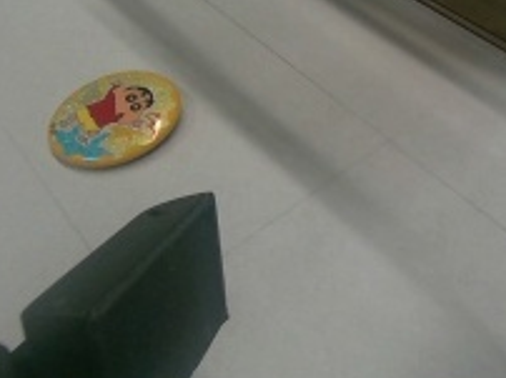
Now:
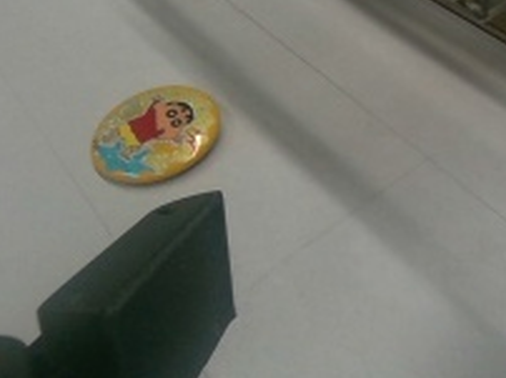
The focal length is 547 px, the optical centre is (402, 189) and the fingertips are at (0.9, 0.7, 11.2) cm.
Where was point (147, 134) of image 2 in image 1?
[106, 118]
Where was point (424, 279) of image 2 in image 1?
[385, 256]
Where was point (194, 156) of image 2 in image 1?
[154, 139]
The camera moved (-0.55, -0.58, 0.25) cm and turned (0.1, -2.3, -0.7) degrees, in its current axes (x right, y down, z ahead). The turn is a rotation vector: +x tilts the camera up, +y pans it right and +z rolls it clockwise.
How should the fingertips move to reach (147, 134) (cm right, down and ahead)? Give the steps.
Match in image 1: (106, 118)
Lens distortion: small
Corrected for the turn = (106, 118) rotated by (-0.1, 2.3, 0.7) degrees = (135, 117)
Disparity in y = 117 - 134 = -17 px
Pixels from centre = 117 - 189 = -72 px
Depth = (focal length * move down - pixels from centre * move ahead) / disparity = (547 * (-0.58) - (-72) * 0.25) / (-17) = (-317.26 - (-18)) / (-17) = -299.26 / (-17) = 17.6 cm
Right of the camera = (x - centre x) * depth / focal length = (147 - 402) * 17.6 / 547 = -8.2 cm
Down from the camera = (y - centre y) * depth / focal length = (134 - 189) * 17.6 / 547 = -1.8 cm
Offset = (right, down, depth) - fingertips = (-8.2, -1.8, 17.6) - (0.9, 0.7, 11.2) = (-9.1, -2.5, 6.4) cm
Is that point where the fingertips would close? no
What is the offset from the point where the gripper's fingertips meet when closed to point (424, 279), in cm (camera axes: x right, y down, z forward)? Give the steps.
Match in image 1: (385, 256)
Lens distortion: small
Corrected for the turn = (385, 256) rotated by (-0.1, 2.3, 0.7) degrees = (406, 257)
Disparity in y = 257 - 279 = -22 px
Pixels from centre = 257 - 189 = 68 px
Depth = (focal length * move down - pixels from centre * move ahead) / disparity = (547 * (-0.58) - 68 * 0.25) / (-22) = (-317.26 - 17) / (-22) = -334.26 / (-22) = 15.2 cm
Right of the camera = (x - centre x) * depth / focal length = (424 - 402) * 15.2 / 547 = 0.6 cm
Down from the camera = (y - centre y) * depth / focal length = (279 - 189) * 15.2 / 547 = 2.5 cm
Offset = (right, down, depth) - fingertips = (0.6, 2.5, 15.2) - (0.9, 0.7, 11.2) = (-0.3, 1.8, 4.0) cm
Is that point where the fingertips would close? no
